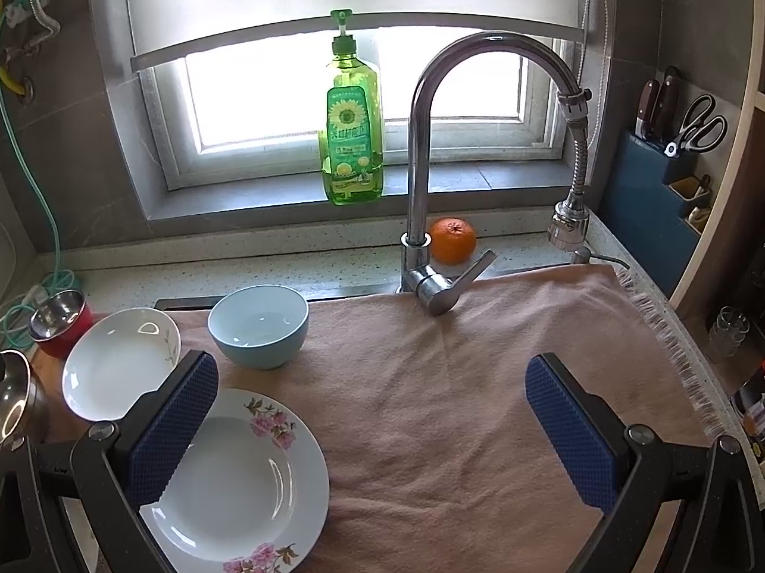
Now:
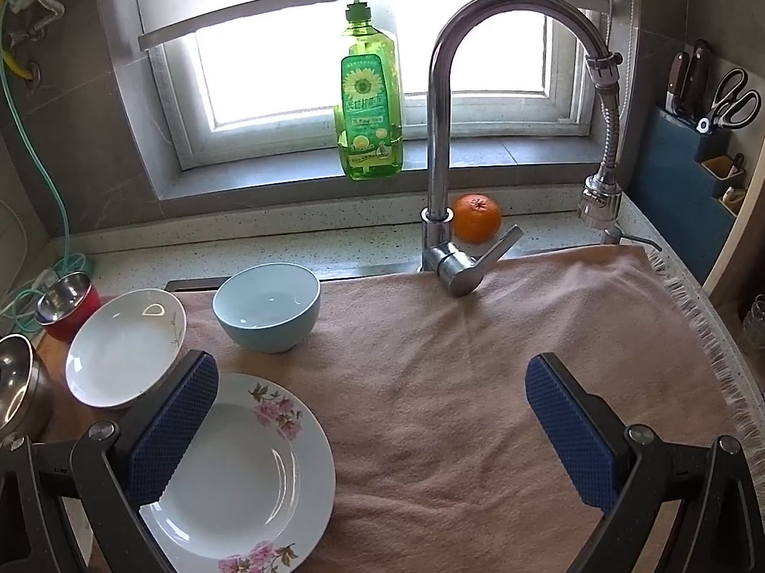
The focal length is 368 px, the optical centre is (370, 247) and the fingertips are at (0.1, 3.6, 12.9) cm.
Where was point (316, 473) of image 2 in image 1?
[311, 479]
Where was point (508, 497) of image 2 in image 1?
[488, 497]
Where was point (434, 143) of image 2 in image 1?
[414, 172]
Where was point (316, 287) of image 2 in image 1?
[305, 307]
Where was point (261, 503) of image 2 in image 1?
[260, 507]
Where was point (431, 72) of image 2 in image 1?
[414, 105]
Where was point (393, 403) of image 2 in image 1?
[378, 414]
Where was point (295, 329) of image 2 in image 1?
[286, 347]
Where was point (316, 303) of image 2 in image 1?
[305, 323]
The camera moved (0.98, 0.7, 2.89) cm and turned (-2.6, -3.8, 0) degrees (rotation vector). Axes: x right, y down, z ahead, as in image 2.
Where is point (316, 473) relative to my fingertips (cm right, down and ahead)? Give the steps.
Same point in image 1: (311, 479)
Lens distortion: too large to triangulate
Estimated depth ≈ 23.9 cm
Right of the camera ≈ -4.1 cm
Down from the camera ≈ 17.1 cm
Offset = (right, down, depth) − fingertips = (-4.1, 17.1, 23.9) − (0.1, 3.6, 12.9) = (-4.2, 13.5, 11.0) cm
Would closing now pinch that exact spot? no
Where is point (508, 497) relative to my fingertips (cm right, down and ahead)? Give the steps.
Same point in image 1: (488, 497)
Lens distortion: large, but it has little effect on this depth
With the camera's turn undone = (488, 497) rotated by (2.6, 3.8, 0) degrees = (512, 479)
Shift in y = 479 − 497 = -18 px
Pixels from centre = 479 − 247 = 232 px
Depth = (focal length × move down − pixels from centre × move ahead) ÷ shift = (368 × 0.7 − 232 × 2.89) ÷ (-18) = (257.6 − 670.48) ÷ (-18) = -412.88 ÷ (-18) = 22.9 cm
Right of the camera ≈ 11.1 cm
Down from the camera ≈ 20.0 cm
Offset = (right, down, depth) − fingertips = (11.1, 20.0, 22.9) − (0.1, 3.6, 12.9) = (11.0, 16.4, 10.0) cm
Would closing now pinch that exact spot? no
